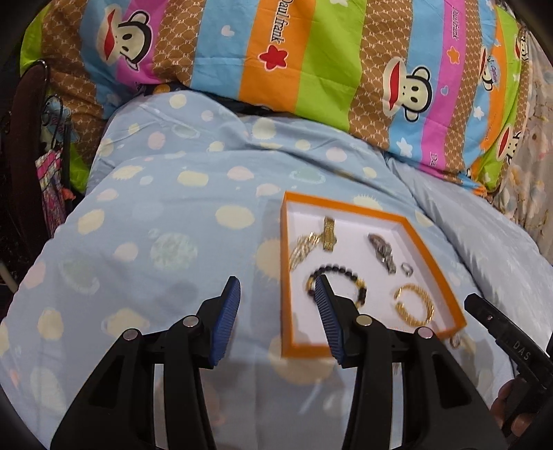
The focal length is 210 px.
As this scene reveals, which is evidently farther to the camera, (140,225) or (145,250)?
(140,225)

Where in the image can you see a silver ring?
(407,269)

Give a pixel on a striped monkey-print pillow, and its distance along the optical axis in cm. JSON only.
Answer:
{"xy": [311, 69], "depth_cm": 40.7}

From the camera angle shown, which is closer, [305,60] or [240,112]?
[305,60]

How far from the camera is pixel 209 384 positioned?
0.370 ft

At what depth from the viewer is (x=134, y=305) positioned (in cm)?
14.3

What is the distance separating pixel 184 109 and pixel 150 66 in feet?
0.53

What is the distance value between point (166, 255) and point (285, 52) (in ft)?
1.59

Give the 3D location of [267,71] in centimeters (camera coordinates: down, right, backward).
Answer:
(-34.6, -2.0, -39.0)

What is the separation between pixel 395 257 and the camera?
263 mm

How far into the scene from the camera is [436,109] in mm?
458

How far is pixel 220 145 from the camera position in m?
0.44

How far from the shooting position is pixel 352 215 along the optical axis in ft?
0.98

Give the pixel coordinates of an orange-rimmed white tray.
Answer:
[432,256]

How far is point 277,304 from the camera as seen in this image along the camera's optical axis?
0.588 ft

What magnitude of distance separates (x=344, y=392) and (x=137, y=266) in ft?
0.71

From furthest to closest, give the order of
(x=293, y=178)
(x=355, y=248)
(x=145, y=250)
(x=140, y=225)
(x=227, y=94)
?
(x=227, y=94), (x=293, y=178), (x=355, y=248), (x=140, y=225), (x=145, y=250)

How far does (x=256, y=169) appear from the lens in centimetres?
37.4

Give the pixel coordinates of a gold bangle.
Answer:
(415, 306)

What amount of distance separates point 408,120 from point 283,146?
0.42 meters

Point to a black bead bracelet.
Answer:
(361, 291)

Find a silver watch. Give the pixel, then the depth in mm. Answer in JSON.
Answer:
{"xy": [382, 251], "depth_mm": 256}

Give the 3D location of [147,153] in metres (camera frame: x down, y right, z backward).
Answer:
(-0.169, -0.305, -0.416)
